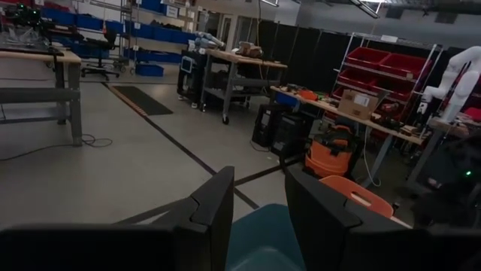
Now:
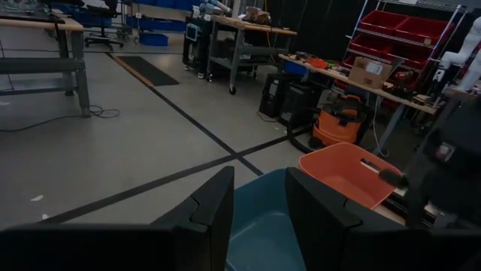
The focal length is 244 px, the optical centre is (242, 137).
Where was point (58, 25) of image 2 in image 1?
[57, 57]
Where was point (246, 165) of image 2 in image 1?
[240, 197]
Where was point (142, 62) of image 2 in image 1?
[137, 91]
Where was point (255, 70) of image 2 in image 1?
[247, 100]
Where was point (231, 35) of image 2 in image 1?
[224, 67]
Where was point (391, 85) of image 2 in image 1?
[379, 116]
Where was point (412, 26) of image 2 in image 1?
[394, 62]
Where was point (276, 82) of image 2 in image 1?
[268, 112]
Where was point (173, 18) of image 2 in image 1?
[169, 51]
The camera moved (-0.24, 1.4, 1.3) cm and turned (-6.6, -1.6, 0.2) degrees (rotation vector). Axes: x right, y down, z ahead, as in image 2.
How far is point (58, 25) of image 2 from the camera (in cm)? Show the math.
In image 1: (57, 57)
Lens distortion: small
With the camera's turn undone = (57, 57) rotated by (6.6, 1.6, -0.2) degrees = (59, 27)
Disparity in y = 27 - 25 = 2 px, too small to triangulate
Estimated depth ≈ 185.2 cm
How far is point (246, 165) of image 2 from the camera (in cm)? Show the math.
In image 1: (240, 197)
Lens distortion: small
With the camera's turn undone = (240, 197) rotated by (6.6, 1.6, -0.2) degrees = (247, 168)
Disparity in y = 168 - 165 = 3 px, too small to triangulate
Estimated depth ≈ 226.2 cm
